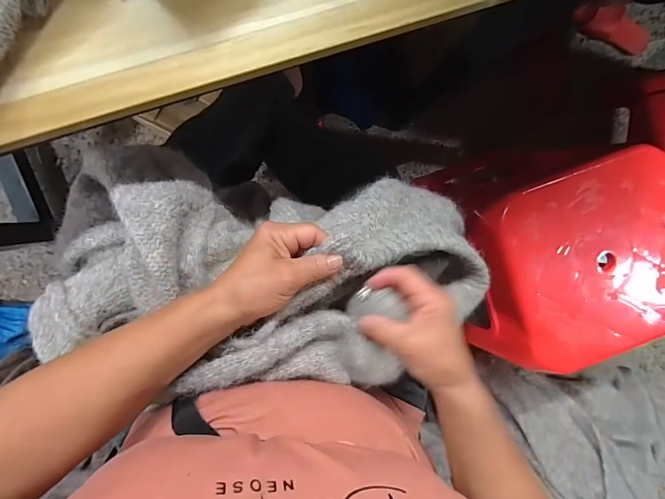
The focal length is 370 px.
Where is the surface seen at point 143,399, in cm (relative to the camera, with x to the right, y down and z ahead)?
(-13.9, 11.1, 27.0)

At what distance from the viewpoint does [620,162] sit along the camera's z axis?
541 millimetres

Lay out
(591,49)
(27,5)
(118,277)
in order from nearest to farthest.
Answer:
(27,5) → (118,277) → (591,49)

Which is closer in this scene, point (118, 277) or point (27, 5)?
point (27, 5)

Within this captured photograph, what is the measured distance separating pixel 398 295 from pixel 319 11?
9.32 inches

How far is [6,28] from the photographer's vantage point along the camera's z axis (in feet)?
0.80

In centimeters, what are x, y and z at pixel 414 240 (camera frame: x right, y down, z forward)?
(7.8, -0.9, 34.9)

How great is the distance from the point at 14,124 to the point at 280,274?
221 millimetres

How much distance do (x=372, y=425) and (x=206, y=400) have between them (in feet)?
0.45

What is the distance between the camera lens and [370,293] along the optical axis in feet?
1.08

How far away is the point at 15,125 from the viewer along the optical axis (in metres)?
0.27

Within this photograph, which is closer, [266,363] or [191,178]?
[266,363]

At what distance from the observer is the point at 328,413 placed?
0.966 feet

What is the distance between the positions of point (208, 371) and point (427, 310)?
0.18 metres

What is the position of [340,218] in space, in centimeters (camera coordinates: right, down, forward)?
(0.8, -3.0, 35.7)

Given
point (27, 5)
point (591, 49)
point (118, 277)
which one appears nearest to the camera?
point (27, 5)

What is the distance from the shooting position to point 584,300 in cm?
56.2

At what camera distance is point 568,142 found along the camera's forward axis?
42.92 inches

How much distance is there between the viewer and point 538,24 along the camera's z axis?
95.9cm

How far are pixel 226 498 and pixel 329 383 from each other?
0.470ft

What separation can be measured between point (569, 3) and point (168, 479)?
1.27m

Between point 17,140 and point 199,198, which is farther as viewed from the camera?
point 199,198

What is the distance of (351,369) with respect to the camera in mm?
337
